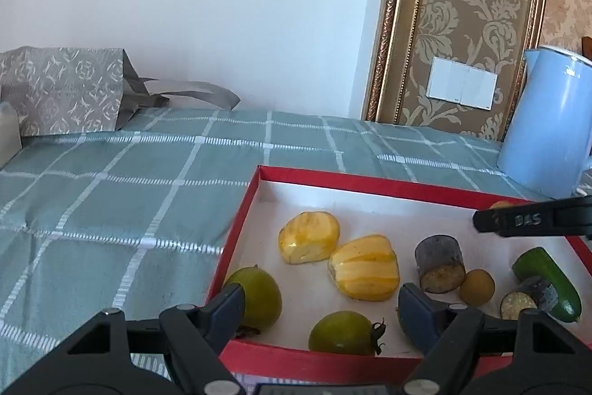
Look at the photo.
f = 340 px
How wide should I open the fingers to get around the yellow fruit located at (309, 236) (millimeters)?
44mm.
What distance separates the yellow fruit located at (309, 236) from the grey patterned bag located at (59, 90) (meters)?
0.421m.
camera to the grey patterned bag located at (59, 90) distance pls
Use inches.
13.8in.
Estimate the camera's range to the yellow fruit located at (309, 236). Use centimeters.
23.7cm.
